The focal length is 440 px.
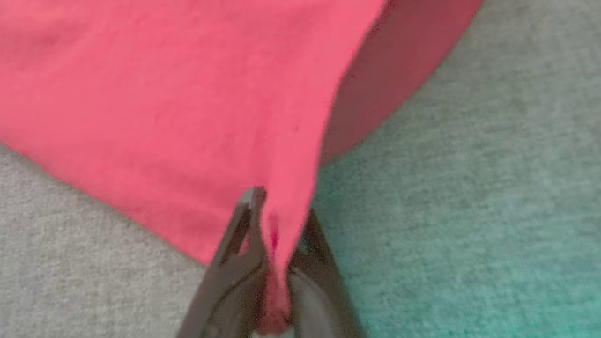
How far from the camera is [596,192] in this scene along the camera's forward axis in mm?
82

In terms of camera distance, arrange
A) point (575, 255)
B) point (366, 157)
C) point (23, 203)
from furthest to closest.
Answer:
point (23, 203) → point (366, 157) → point (575, 255)

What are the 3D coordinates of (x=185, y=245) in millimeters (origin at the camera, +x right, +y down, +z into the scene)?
(-28, 19, 105)

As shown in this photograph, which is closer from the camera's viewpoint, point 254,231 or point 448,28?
point 254,231

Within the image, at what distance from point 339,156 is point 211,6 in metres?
0.062

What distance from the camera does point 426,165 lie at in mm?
93

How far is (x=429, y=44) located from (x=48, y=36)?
13.1 centimetres

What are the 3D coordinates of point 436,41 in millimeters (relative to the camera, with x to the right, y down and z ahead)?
(33, -31, 107)

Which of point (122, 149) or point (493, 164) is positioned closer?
point (493, 164)

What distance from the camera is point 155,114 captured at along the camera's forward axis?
122 mm

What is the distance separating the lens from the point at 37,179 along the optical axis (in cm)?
12.9

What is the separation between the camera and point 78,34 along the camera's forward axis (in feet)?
0.483

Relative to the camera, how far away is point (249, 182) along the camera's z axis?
106mm

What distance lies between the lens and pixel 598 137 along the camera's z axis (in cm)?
8.5

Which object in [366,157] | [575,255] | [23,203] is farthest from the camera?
[23,203]

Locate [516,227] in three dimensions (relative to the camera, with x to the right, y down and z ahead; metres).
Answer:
(0.040, 0.011, 0.084)

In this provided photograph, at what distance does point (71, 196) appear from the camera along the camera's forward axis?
0.122 m

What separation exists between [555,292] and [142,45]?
0.414 feet

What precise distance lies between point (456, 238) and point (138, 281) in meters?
0.073

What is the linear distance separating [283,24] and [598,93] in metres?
0.073

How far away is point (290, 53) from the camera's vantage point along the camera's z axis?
0.114 m

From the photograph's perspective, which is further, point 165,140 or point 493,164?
point 165,140
